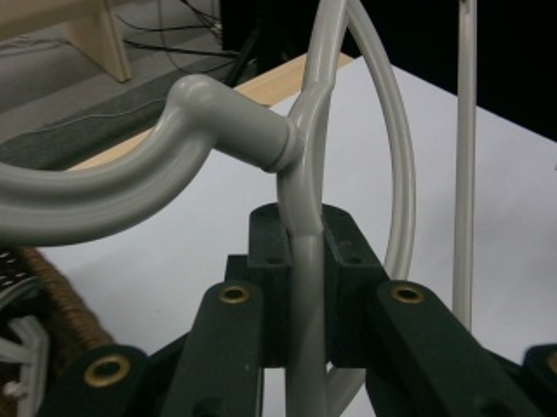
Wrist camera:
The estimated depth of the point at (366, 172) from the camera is 19 inches.
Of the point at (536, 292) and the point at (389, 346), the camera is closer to the point at (389, 346).
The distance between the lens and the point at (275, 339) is 3 inches.
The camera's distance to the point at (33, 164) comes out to 52 inches.
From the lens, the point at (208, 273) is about 15 inches away.
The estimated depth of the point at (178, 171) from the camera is 3 inches.
